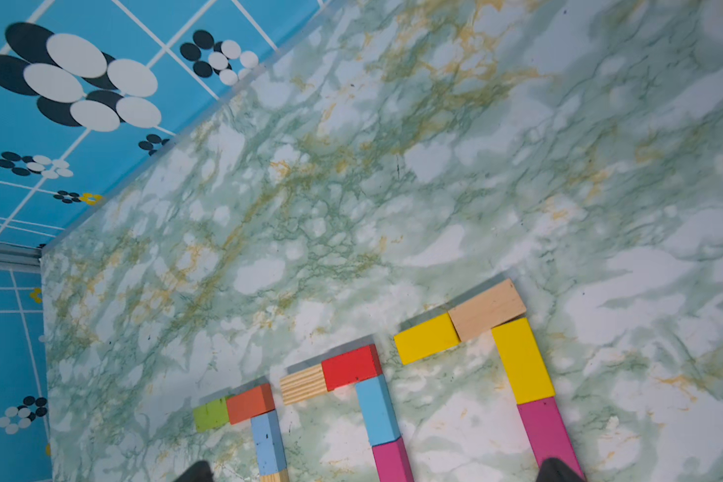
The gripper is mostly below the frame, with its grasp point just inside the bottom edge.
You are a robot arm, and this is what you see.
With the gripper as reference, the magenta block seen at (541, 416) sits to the right.
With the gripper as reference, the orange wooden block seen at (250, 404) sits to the left.
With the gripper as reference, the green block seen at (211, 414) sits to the left.
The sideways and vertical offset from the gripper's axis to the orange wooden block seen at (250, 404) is 5.3 inches to the left and 7.6 inches down.
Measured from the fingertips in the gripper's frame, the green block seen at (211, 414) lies 7.6 inches to the left, 8.7 inches down and 9.3 inches forward.
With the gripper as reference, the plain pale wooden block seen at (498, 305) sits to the right.
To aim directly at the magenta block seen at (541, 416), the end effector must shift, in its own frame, down.
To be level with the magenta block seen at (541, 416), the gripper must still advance 5.1 inches.
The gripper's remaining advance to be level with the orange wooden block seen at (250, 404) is 8.8 inches.
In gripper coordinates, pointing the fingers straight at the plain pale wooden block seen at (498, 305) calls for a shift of 4.3 inches to the right and 1.9 inches down.
